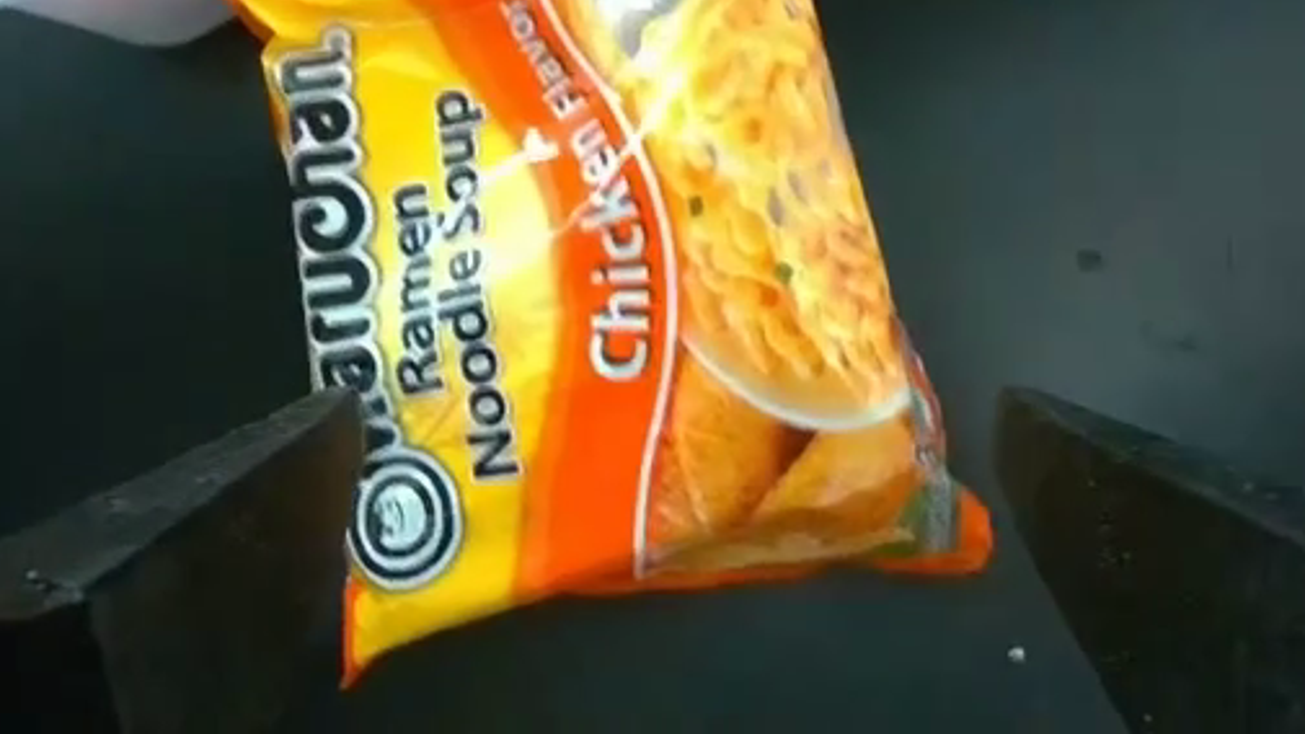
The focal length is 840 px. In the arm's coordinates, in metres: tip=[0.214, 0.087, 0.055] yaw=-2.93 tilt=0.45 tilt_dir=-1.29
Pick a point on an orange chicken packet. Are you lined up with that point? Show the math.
Orange chicken packet: at (600, 228)
Where the gripper would land: (674, 409)
Gap right in the image ≈ -0.013 m
Gap up in the image ≈ 0.030 m
Image right, in the arm's axes = (cos(yaw), sin(yaw)) = (cos(-2.93), sin(-2.93)) = (-0.978, -0.210)
Image up, in the arm's axes = (-sin(yaw), cos(yaw)) = (0.210, -0.978)
Move = gap right × image right + gap up × image up = -0.013 × (-0.978, -0.210) + 0.030 × (0.210, -0.978) = (0.019, -0.027) m
New position = tip + move = (0.214, 0.087) + (0.019, -0.027) = (0.233, 0.060) m
Distance to move = √(0.019² + (-0.027)²) = 0.033 m
Lined up (within 0.02 m)? 0.033 ≥ 0.02, so no
